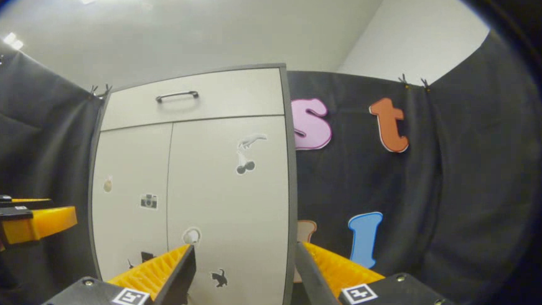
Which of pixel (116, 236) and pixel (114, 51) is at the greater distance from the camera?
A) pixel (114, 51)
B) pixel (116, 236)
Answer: A) pixel (114, 51)
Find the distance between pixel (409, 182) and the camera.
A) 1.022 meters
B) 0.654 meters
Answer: B) 0.654 meters
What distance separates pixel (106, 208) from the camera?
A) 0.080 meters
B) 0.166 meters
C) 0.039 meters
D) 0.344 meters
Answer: D) 0.344 meters
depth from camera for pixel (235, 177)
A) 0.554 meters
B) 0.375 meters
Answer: B) 0.375 meters
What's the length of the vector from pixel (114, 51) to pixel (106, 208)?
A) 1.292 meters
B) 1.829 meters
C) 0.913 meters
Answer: B) 1.829 meters
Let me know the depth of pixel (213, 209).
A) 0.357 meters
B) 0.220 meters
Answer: A) 0.357 meters
